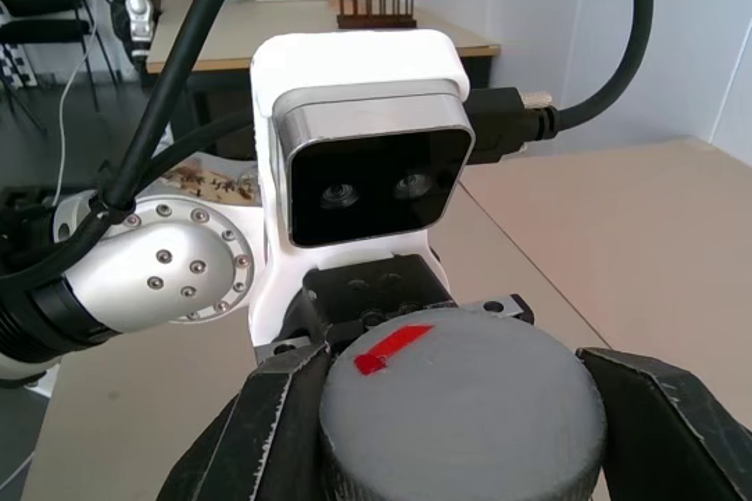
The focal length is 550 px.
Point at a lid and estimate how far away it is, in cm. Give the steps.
Pixel: (461, 423)
Endpoints: (325, 431), (604, 431)
Apparent size = 604 - 325 = 279 px
Actual size ≈ 4.2 cm
Depth = focal length * actual size / apparent size = 550 * 4.2 / 279 = 8.3 cm
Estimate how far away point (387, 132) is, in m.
0.111
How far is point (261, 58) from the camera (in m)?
0.118
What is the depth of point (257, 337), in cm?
17.5
